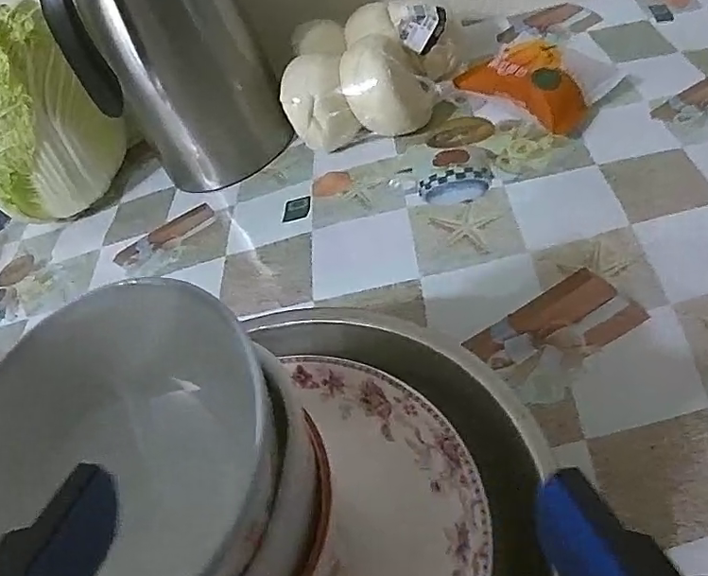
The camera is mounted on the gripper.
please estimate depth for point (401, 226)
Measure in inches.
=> ~14.8 inches
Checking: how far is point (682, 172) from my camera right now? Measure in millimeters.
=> ~332 millimeters
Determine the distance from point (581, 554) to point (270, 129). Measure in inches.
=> ~17.4 inches
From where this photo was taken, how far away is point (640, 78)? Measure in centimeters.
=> ~40.7 centimeters
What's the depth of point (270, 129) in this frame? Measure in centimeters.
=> ~47.4 centimeters
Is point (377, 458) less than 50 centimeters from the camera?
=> yes
